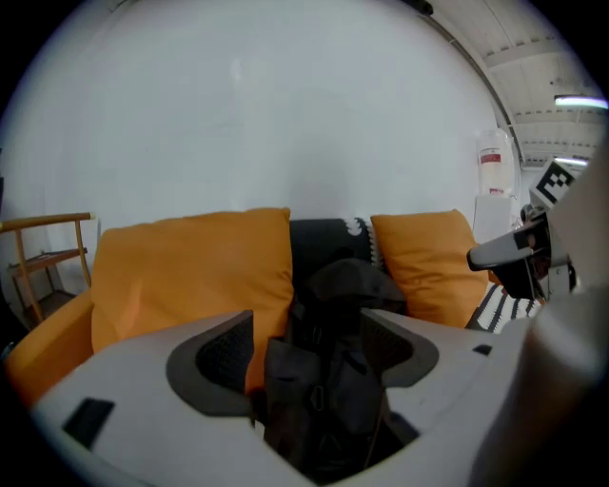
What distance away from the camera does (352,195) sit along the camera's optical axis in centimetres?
43.0

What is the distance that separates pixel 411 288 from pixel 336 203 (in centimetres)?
31.2

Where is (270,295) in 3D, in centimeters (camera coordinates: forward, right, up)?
(21.5, -5.7, -8.4)

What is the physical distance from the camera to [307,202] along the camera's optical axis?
404mm

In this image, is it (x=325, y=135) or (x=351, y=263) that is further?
(x=325, y=135)

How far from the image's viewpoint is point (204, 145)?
29.9 cm

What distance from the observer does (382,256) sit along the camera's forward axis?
387 mm

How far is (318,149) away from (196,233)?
377 mm

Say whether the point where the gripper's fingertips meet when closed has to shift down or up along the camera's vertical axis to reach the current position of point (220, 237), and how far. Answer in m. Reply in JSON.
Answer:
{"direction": "up", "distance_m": 0.062}

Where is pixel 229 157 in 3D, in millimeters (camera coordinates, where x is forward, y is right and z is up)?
(327, -208, 230)

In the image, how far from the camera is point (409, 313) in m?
0.292

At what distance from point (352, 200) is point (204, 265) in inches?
16.65

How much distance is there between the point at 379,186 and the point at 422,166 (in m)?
0.275

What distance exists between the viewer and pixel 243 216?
0.800 ft

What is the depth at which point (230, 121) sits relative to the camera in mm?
300

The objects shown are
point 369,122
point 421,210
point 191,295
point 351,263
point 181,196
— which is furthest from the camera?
point 421,210

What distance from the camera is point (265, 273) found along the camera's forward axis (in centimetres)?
22.0

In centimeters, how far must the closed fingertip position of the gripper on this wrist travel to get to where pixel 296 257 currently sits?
24.0

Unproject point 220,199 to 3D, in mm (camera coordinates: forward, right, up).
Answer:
(347, -236, 117)

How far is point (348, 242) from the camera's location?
0.377 m

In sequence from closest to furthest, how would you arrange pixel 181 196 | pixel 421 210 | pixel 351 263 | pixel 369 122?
pixel 351 263 → pixel 181 196 → pixel 369 122 → pixel 421 210

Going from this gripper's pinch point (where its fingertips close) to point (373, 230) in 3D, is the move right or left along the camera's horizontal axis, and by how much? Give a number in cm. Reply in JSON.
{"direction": "right", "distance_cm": 18.6}

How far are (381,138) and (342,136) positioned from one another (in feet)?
0.521

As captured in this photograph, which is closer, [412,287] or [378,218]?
[412,287]

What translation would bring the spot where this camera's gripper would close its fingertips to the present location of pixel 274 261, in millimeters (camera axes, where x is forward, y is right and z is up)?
(124, -62, 22)

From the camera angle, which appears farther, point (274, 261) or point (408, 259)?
point (408, 259)

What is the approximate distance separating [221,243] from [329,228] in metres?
0.263
